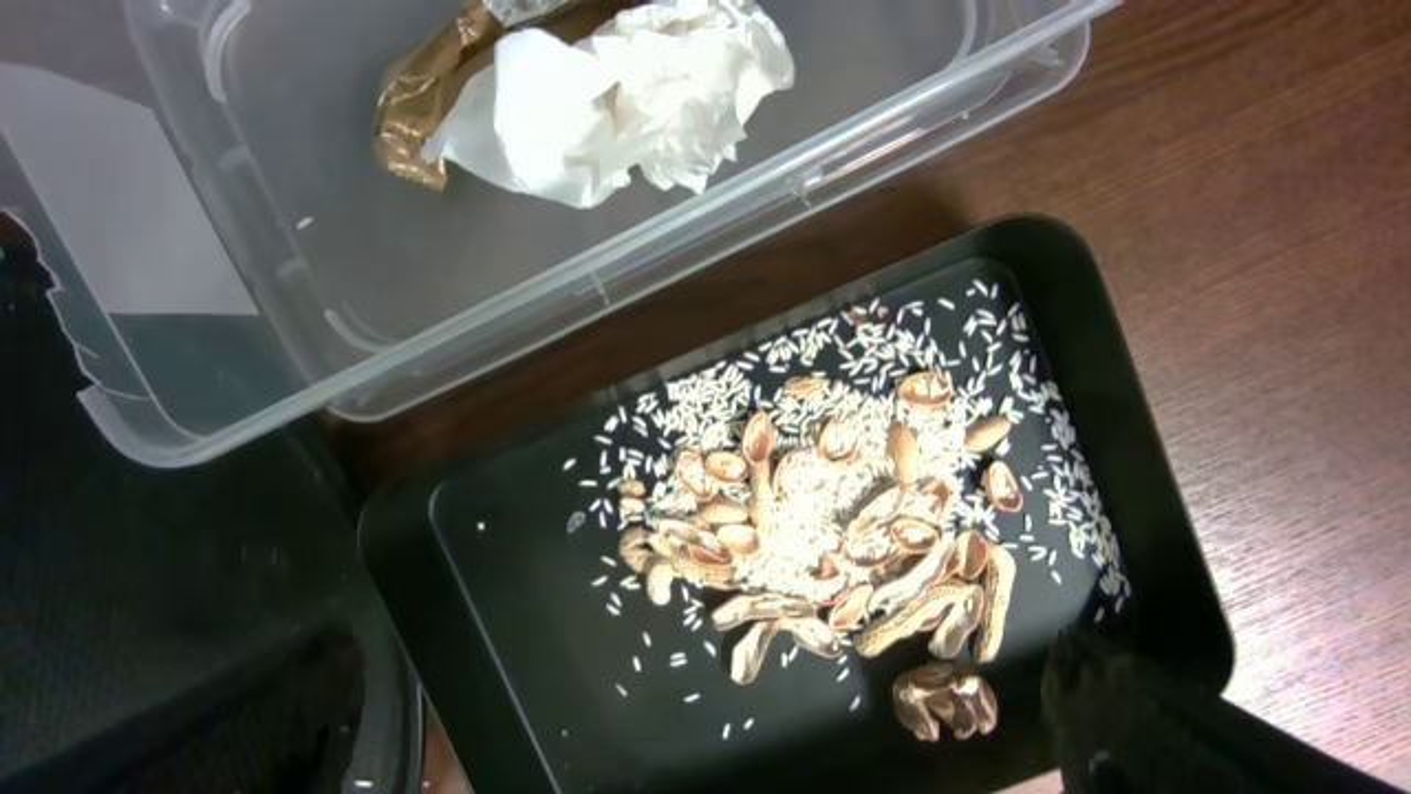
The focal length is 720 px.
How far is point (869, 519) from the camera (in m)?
0.281
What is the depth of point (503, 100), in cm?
20.7
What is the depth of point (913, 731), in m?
0.279
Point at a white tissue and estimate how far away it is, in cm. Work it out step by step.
Pixel: (640, 98)
Edges: (440, 129), (792, 81)
Size in pixels = √((792 − 440)² + (129 − 81)²) = 355 px
Actual size ≈ 11.3 cm
Distance from the camera = focal length × actual size ÷ size in pixels = 720 × 11.3 ÷ 355 = 22.9 cm
